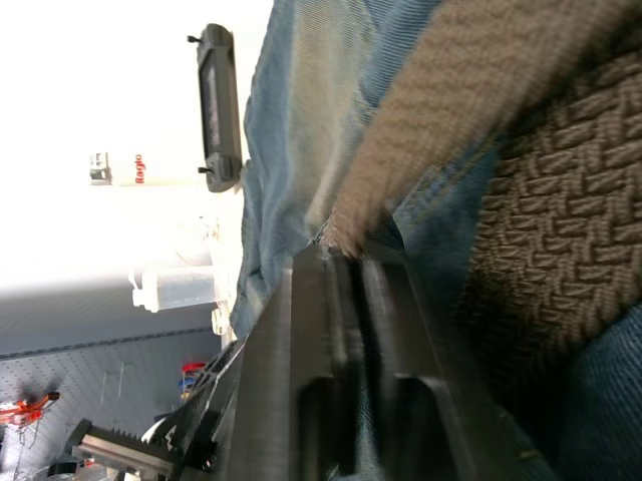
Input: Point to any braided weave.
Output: 562,251
